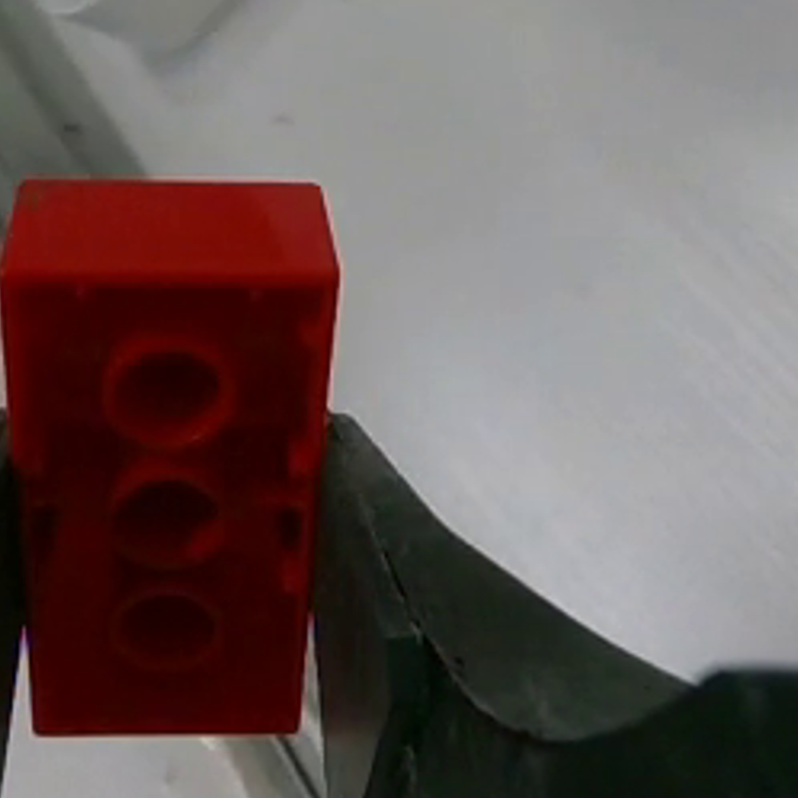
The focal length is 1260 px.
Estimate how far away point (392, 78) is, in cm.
33.4
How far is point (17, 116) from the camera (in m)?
0.465
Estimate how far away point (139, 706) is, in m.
0.140
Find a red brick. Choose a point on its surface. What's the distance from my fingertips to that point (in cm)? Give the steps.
Where the fingertips would meet: at (170, 441), depth ≈ 14.9 cm
Red brick: at (168, 456), depth ≈ 12.4 cm
Ahead = object depth − fingertip depth = 12.4 − 14.9 = -2.5 cm
Right of the fingertips ≈ 0.1 cm
Down from the fingertips ≈ -0.2 cm
Straight-line distance = √(ahead² + right² + down²) = √((-2.5)² + 0.1² + (-0.2)²) = 2.5 cm
